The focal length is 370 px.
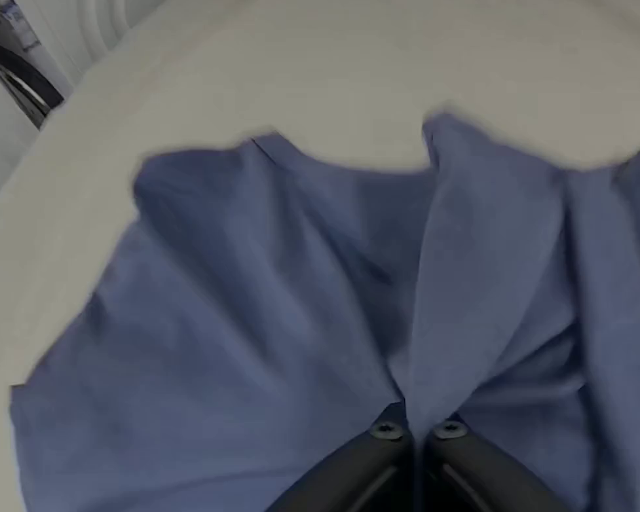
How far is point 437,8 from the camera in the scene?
0.29 m

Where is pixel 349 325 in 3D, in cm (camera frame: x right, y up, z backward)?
(1.3, -3.2, -17.1)

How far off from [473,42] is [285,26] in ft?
0.65

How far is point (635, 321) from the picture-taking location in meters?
0.12

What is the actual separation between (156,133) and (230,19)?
203mm

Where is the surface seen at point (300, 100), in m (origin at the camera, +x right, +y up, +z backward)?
(-0.019, 0.118, -0.273)

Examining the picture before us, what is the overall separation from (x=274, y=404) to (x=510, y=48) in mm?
301

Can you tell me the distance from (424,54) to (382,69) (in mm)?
37

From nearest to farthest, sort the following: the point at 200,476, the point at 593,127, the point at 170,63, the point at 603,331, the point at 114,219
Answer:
the point at 603,331 < the point at 200,476 < the point at 593,127 < the point at 114,219 < the point at 170,63

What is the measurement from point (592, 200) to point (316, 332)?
155 mm

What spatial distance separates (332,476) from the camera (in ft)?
0.24

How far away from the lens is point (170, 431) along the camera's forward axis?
17.6 cm

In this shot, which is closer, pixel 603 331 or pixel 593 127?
pixel 603 331

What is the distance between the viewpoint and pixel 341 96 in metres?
0.26

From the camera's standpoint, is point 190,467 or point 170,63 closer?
point 190,467

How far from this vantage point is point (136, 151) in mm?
312

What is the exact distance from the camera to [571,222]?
0.491 feet

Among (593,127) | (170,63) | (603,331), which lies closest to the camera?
(603,331)

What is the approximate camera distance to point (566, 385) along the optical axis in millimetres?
128

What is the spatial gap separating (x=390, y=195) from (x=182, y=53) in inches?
13.66

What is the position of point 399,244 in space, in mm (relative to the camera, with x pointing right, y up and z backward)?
(41, 6, -188)

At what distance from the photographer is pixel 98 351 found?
0.21 meters

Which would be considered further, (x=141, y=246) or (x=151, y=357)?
(x=141, y=246)
